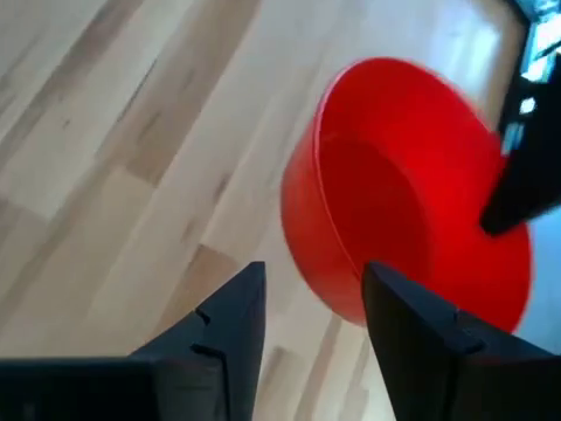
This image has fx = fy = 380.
### Which is the closer of the two, pixel (15,232) or pixel (386,404)? Reply in plain English.
Pixel (15,232) is closer.

### Which is at less depth: pixel (556,282) or pixel (165,325)? Reply in plain English.
Pixel (165,325) sits closer.

### What's the depth of pixel (490,316) in this frame? Measure in millimetres. Reply in plain English.
About 158 mm.

### How far away does pixel (166,167) sit from the point where this was shot? Measure in millimetres. Reply in plain English.
262 mm, roughly.

### From this vantage point, how far off is pixel (482,110)? Measure in millimetres. Reply in plain English.
Its depth is about 462 mm.

